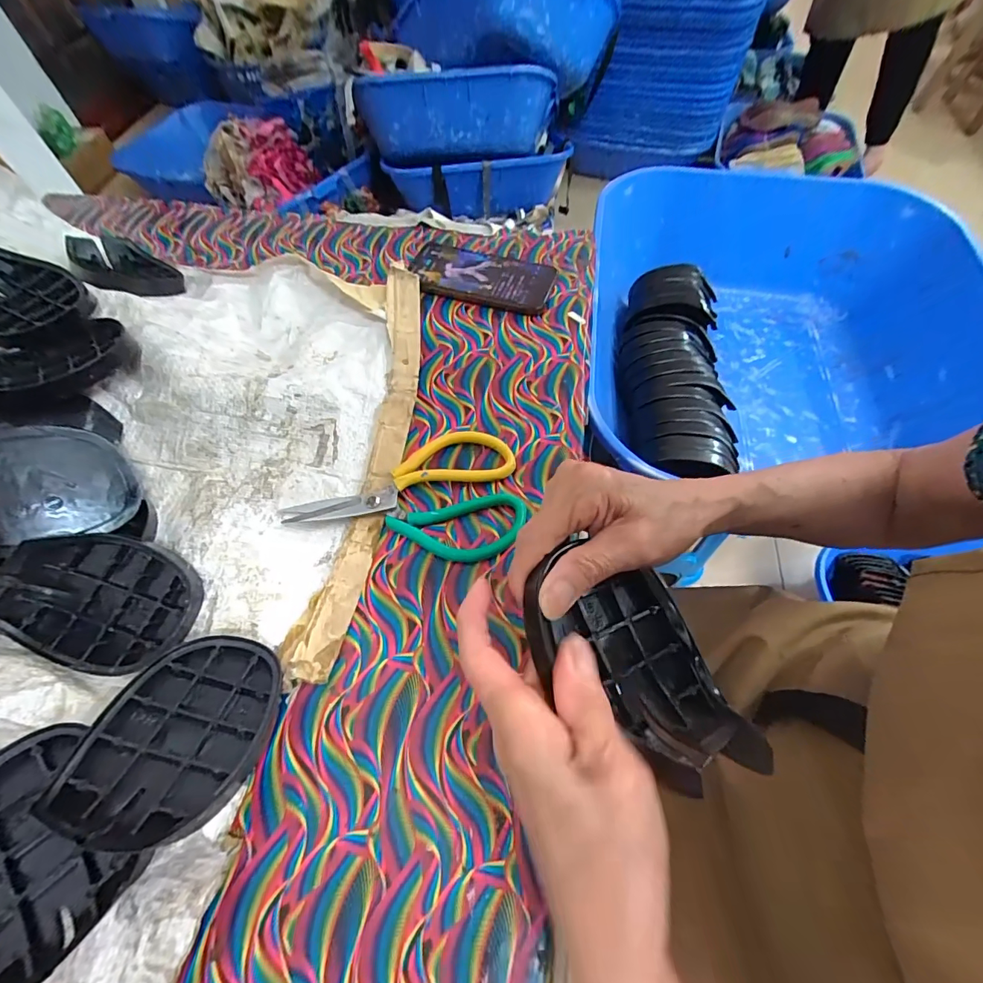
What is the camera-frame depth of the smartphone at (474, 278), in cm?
49.4
